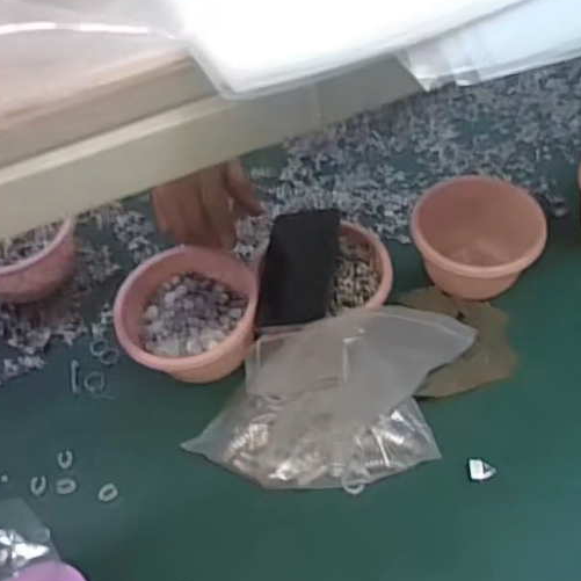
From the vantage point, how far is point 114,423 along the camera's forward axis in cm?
75.0

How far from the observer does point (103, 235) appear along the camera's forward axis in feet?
3.003

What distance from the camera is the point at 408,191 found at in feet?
3.026

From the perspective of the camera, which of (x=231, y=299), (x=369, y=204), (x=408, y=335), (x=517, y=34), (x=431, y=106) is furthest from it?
(x=431, y=106)

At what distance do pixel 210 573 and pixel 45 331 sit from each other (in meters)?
0.352

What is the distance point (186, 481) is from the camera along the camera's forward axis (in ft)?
2.269

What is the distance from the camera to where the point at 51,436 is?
29.48 inches

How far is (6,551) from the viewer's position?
1.851 ft

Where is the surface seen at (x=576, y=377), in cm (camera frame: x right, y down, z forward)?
(33.5, 10.1, 78.6)

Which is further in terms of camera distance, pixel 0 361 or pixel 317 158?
pixel 317 158

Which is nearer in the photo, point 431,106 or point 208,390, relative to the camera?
point 208,390

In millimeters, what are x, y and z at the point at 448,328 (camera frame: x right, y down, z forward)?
(161, 39, 697)

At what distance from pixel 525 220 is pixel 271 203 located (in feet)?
1.060

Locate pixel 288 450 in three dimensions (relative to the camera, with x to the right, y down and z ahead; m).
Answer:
(-0.001, 0.155, 0.672)

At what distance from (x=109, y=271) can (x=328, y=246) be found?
0.281 meters

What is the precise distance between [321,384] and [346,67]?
400mm

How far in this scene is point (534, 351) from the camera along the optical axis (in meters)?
0.818

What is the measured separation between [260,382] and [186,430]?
0.114 metres

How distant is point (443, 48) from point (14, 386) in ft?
2.071

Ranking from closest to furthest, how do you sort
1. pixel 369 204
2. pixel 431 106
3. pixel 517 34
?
pixel 517 34 < pixel 369 204 < pixel 431 106

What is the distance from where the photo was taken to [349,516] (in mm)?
696

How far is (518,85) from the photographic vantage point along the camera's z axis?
104.7 cm
